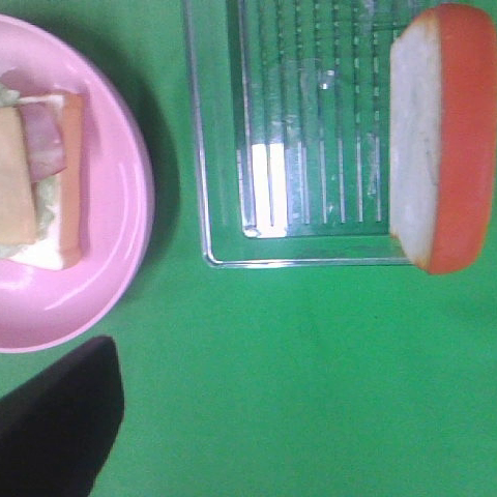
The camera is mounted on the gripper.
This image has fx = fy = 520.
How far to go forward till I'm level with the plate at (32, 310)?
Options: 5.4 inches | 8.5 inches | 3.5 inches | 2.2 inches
8.5 inches
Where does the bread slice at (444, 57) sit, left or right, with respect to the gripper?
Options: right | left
right
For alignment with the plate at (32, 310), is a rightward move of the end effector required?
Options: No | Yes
No
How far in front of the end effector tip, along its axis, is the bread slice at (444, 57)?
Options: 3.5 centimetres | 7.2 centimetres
7.2 centimetres
